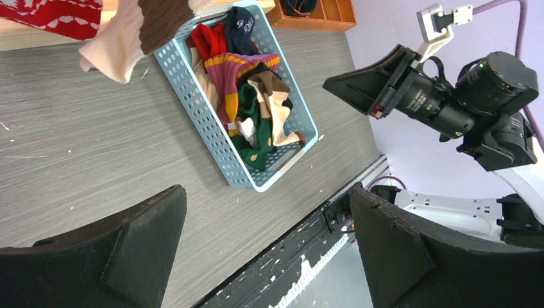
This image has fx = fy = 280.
### Still short of the light blue basket near (172, 56) after the jaws advance 40 centimeters straight ahead? Reply YES or NO.
NO.

### Do I correct left or right to get aligned with the light blue basket near (172, 56)? Reply in plain English.
Left, no doubt.

